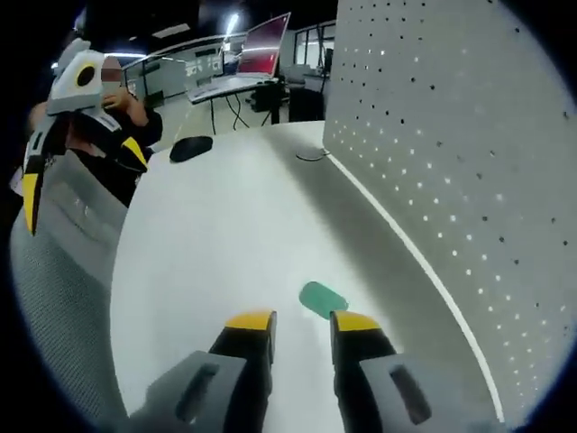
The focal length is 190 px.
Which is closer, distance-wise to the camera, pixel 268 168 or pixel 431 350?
pixel 431 350

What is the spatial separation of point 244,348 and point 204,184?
0.27 metres

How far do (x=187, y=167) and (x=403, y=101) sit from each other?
0.36 metres

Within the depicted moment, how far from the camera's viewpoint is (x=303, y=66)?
2.84 metres

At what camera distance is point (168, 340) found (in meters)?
0.12

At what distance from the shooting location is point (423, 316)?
0.15 meters

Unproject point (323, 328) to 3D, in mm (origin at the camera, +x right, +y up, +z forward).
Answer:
(20, -94, 147)

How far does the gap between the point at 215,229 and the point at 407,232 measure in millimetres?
234

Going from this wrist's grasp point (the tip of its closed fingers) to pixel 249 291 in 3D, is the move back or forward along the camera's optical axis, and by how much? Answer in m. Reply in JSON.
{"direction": "forward", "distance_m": 0.039}

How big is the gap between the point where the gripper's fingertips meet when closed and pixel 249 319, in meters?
0.06

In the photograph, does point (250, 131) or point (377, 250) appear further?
point (250, 131)

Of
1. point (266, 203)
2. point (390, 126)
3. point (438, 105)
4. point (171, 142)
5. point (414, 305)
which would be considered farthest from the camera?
point (171, 142)

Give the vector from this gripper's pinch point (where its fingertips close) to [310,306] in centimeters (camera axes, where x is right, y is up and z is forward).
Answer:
(-0.2, -2.0, 3.1)

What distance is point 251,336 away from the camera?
72 mm

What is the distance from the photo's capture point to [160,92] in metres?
3.51

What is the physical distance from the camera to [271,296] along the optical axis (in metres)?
0.17

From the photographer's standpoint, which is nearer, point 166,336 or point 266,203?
point 166,336

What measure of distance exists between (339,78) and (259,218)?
0.803 feet

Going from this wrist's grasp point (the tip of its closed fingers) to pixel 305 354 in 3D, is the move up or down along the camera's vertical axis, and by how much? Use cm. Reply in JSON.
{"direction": "down", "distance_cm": 5.5}

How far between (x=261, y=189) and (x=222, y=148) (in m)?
0.18

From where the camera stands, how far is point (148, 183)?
0.28m

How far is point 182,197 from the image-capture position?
0.25m

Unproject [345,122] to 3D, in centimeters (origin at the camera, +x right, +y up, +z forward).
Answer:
(7.1, 15.3, 26.1)

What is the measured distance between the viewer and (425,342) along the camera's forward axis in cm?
13.1

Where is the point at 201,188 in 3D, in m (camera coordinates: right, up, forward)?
(-0.154, 0.052, 0.268)

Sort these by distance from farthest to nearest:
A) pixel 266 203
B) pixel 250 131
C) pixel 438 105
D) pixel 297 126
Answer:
1. pixel 297 126
2. pixel 250 131
3. pixel 266 203
4. pixel 438 105

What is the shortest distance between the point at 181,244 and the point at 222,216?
0.06m
